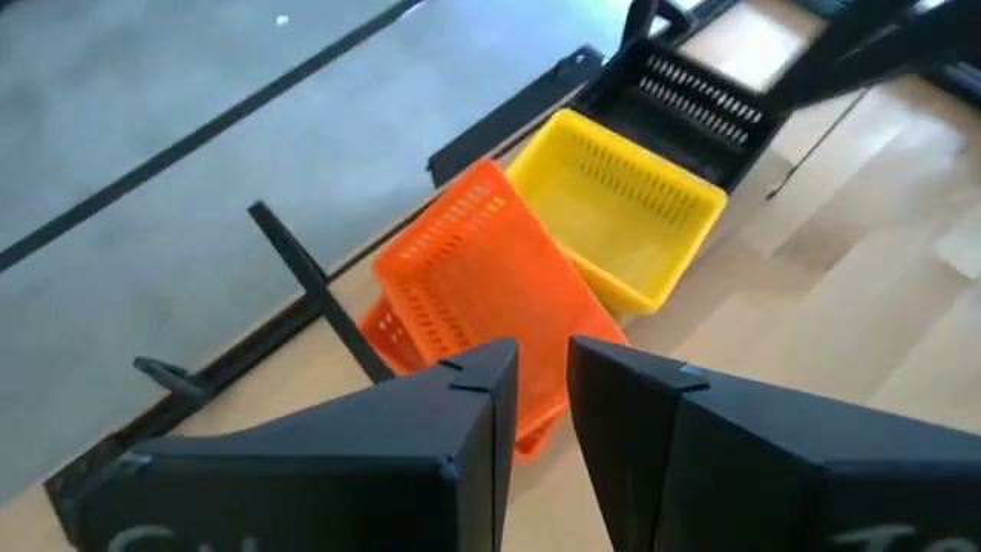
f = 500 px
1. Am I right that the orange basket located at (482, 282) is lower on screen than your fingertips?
no
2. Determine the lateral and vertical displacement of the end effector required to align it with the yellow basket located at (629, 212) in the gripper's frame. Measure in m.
0.107m right; 0.037m down
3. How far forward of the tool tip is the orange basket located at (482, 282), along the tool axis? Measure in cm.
approximately 25.5cm
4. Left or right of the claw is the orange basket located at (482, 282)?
left
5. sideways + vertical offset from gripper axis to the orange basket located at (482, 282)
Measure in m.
0.021m left; 0.073m down
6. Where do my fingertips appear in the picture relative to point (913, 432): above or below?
above
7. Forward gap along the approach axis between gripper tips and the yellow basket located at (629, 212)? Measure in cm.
approximately 33.9cm
